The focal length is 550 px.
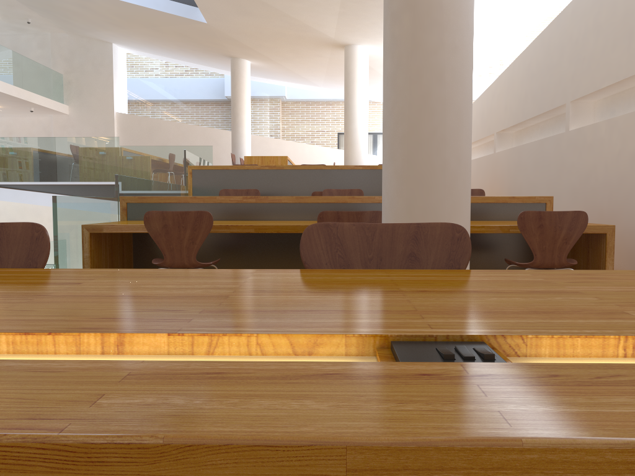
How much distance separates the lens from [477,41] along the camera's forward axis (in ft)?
27.9

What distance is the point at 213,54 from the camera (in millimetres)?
12046

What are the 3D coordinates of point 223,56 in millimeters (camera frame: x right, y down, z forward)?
(-2059, -3976, 12054)

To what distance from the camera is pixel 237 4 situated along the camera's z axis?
7926 millimetres

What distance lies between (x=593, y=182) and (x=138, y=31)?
9.88m

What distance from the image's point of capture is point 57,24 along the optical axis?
12874 millimetres

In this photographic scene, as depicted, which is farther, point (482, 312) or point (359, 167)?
point (359, 167)

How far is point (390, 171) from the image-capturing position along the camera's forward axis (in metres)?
2.60

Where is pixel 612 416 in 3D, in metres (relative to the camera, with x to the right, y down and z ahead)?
(0.18, 0.11, 0.33)

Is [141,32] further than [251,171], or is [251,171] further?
[141,32]

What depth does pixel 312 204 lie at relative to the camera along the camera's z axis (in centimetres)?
405

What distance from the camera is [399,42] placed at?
99.4 inches

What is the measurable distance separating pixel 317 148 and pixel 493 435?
539 inches

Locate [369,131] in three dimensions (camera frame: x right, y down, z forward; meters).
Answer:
(1.32, -2.72, 13.97)

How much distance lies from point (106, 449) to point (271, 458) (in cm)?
9

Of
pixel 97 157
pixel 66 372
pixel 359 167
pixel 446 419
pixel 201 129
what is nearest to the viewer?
pixel 446 419

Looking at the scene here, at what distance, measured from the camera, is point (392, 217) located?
2603 mm

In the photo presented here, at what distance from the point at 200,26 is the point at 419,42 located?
8.12 metres

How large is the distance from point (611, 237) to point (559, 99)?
2.39 metres

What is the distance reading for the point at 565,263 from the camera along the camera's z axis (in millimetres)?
3107

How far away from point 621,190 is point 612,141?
40cm

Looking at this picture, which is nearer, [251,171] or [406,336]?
[406,336]

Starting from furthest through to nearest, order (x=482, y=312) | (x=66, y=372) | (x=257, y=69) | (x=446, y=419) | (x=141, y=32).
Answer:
1. (x=257, y=69)
2. (x=141, y=32)
3. (x=482, y=312)
4. (x=66, y=372)
5. (x=446, y=419)
